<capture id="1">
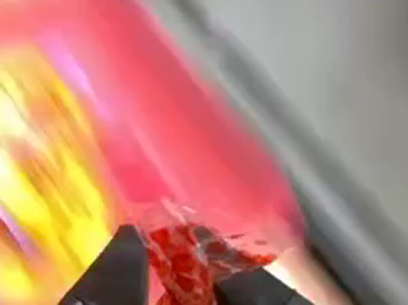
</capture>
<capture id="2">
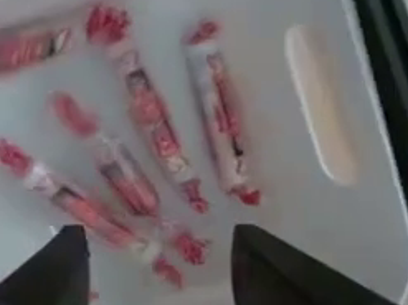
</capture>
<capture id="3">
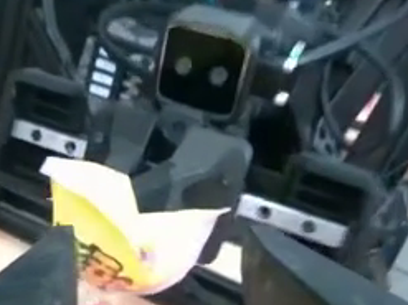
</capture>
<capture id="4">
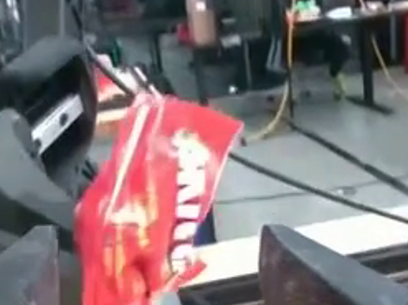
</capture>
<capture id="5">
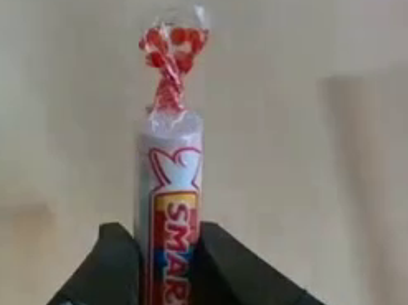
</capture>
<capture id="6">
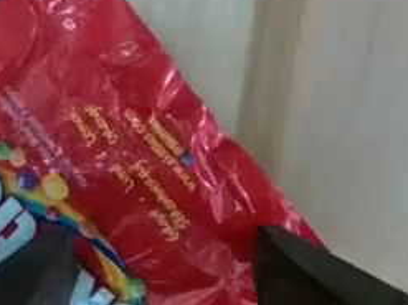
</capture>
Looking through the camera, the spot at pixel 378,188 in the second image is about 0.187 m away.
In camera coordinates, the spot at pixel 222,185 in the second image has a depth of 0.232 m.
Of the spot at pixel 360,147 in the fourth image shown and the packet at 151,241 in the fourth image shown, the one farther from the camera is the spot at pixel 360,147 in the fourth image shown.
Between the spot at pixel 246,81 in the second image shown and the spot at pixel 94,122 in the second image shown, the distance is 0.062 m.
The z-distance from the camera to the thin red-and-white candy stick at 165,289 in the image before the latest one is 0.094 m.
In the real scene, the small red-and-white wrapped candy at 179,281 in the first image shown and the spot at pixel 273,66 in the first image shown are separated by 1.904 m, point to point.
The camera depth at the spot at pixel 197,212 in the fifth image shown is 0.096 m.
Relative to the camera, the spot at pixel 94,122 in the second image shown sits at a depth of 0.209 m.
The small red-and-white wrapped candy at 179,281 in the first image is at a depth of 0.087 m.
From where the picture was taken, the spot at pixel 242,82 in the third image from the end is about 4.422 m away.
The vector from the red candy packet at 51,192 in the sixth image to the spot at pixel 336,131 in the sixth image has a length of 0.055 m.
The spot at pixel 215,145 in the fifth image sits 0.160 m from the camera.
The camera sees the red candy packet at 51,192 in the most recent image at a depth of 0.094 m.
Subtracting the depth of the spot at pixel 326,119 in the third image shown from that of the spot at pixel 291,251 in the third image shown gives -0.284 m.
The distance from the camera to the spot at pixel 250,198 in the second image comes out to 0.232 m.
